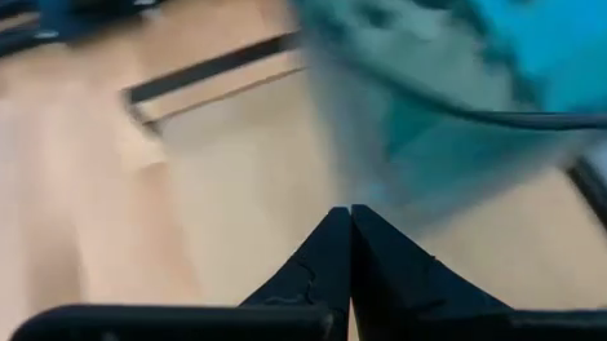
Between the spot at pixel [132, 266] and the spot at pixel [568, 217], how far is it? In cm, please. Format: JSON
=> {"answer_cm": 38.1}
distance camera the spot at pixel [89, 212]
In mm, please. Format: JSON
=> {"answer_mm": 390}
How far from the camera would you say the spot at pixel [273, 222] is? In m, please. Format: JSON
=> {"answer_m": 0.374}
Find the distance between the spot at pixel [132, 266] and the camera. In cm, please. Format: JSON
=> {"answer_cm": 36.9}
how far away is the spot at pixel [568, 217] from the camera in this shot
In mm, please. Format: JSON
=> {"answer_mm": 357}
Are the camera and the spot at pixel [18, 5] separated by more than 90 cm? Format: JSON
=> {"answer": false}
